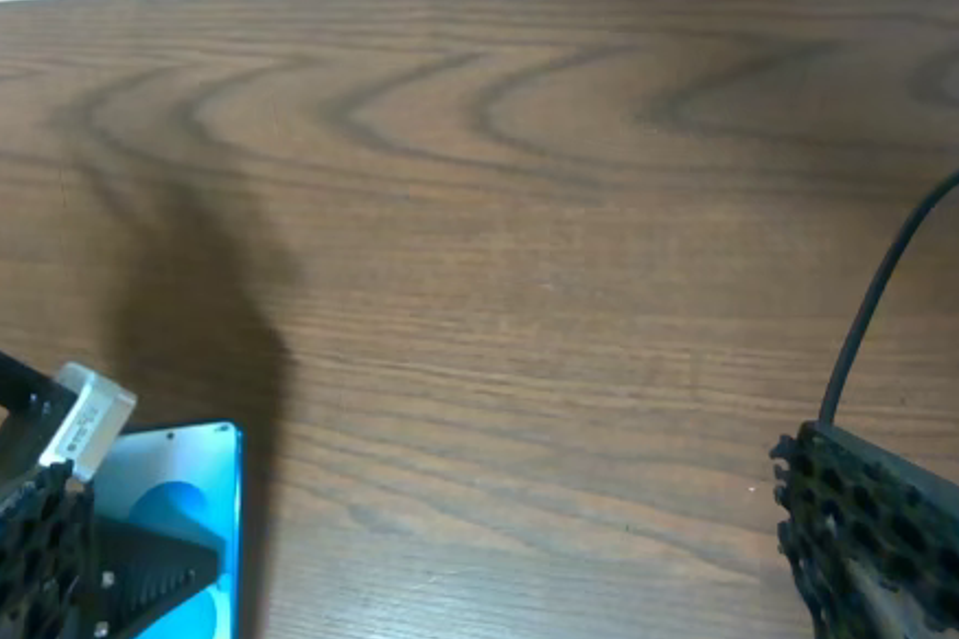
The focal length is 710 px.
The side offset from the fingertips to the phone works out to twelve centimetres to the left.
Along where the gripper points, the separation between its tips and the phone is twenty centimetres.
